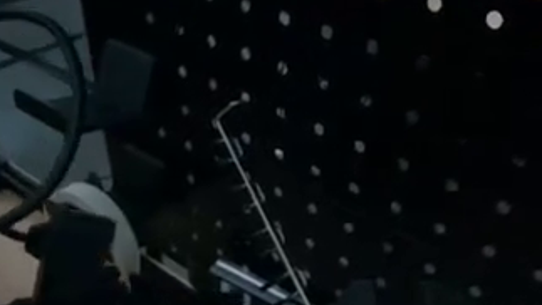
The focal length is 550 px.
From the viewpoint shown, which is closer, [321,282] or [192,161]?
[321,282]

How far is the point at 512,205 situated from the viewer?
0.28 m

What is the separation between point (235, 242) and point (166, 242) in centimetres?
10.7

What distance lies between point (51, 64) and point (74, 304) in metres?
2.59

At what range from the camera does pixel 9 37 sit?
2903 millimetres

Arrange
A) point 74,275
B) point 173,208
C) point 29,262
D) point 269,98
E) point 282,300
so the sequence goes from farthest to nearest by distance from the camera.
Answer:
point 29,262 → point 173,208 → point 282,300 → point 269,98 → point 74,275

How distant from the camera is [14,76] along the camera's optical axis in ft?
8.63

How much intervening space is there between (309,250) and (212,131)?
0.390 feet

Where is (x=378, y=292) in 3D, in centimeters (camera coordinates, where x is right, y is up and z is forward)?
(7.7, -10.0, 37.9)

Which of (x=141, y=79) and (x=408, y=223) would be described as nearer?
(x=408, y=223)

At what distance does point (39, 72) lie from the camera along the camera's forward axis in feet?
8.69

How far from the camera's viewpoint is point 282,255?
0.43 metres

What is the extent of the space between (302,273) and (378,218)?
0.10 meters

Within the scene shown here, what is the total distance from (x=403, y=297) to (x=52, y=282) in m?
0.22

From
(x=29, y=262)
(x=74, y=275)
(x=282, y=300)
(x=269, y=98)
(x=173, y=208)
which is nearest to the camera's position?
(x=74, y=275)

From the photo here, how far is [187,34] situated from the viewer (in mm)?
411

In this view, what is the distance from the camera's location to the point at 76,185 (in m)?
0.47

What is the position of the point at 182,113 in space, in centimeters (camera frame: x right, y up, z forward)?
(-6.9, 3.0, 45.3)

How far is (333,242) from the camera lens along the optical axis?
39.3 cm

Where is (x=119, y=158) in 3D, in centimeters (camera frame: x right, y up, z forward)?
(-13.7, -0.7, 52.9)

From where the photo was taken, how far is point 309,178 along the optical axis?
0.39 m

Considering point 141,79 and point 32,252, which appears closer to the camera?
point 32,252

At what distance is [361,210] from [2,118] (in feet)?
7.43
